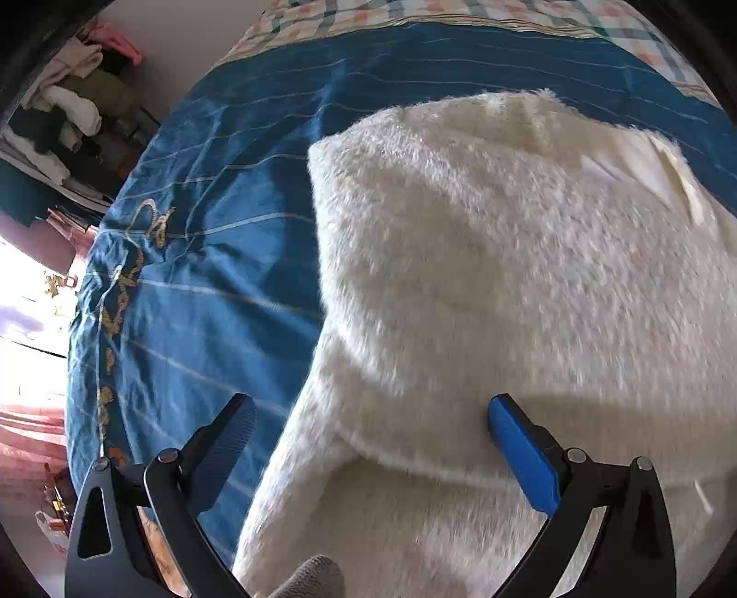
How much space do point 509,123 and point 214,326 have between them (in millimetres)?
282

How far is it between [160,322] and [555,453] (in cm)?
33.0

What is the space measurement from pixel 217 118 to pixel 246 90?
52 millimetres

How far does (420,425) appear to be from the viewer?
0.362ft

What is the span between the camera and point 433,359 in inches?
4.60

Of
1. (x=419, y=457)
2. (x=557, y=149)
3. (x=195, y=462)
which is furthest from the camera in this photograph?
(x=557, y=149)

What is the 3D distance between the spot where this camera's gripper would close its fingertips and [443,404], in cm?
3.6

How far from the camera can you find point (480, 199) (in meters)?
0.140

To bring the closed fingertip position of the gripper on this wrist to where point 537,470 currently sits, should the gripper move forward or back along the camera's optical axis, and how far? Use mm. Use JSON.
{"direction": "back", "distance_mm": 65}

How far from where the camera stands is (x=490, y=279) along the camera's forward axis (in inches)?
5.27

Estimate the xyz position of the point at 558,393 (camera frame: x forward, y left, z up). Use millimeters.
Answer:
(107, -87, -38)

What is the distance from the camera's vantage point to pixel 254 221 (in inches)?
8.63

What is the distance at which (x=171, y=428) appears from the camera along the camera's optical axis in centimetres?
20.3

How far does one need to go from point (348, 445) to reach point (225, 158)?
11.40 inches

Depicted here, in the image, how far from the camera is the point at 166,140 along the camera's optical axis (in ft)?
0.890

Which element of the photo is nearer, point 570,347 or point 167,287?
point 570,347

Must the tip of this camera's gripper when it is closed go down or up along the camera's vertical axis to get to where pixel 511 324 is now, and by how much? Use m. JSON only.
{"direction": "up", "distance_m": 0.029}

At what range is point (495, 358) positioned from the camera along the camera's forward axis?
0.392 ft

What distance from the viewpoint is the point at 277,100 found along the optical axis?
0.238 metres

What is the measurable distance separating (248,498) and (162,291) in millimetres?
227

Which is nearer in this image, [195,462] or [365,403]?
[195,462]

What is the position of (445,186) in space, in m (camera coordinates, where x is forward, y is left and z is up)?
(0.141, -0.041, 0.069)

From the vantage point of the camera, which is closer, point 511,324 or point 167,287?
point 511,324

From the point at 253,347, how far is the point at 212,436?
0.403ft

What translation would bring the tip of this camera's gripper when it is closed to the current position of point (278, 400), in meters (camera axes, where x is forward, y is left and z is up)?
(0.047, 0.062, -0.025)

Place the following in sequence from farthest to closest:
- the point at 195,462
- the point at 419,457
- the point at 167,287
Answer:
the point at 167,287 → the point at 419,457 → the point at 195,462

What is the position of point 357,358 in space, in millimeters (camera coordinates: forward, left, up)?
(116, 6, -19)
